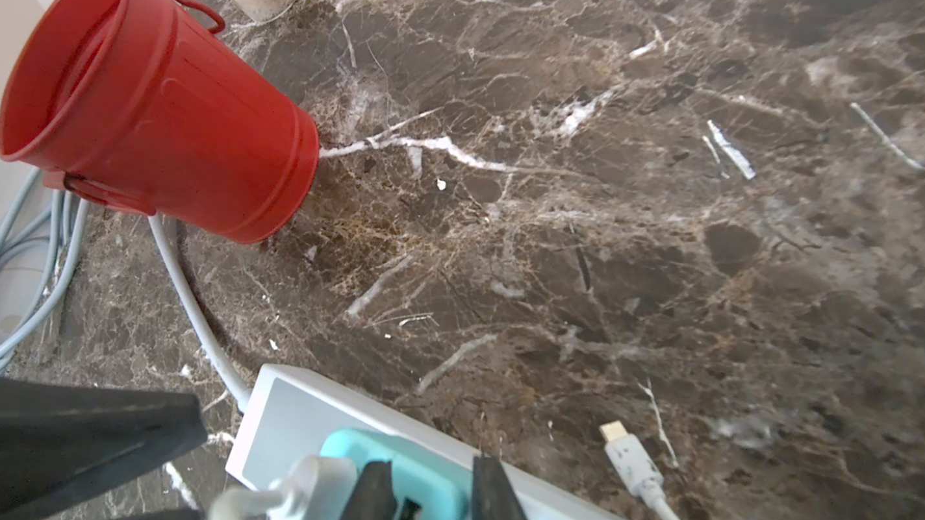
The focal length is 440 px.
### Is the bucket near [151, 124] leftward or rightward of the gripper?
left

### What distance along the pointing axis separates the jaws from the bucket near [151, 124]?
12.3 centimeters

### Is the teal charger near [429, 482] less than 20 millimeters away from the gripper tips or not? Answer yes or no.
yes

